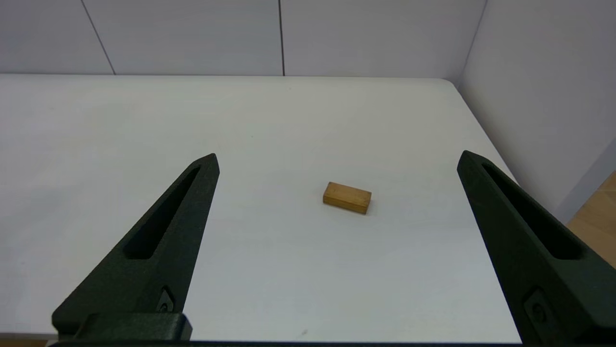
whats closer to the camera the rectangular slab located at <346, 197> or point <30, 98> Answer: the rectangular slab located at <346, 197>
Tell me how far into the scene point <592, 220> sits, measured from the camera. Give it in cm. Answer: ~41.4 cm
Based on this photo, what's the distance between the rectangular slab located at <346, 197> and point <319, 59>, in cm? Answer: ~37.6 cm
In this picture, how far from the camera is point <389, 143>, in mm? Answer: ~484 mm
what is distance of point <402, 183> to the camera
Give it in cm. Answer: ~41.5 cm
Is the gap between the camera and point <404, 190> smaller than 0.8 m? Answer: yes
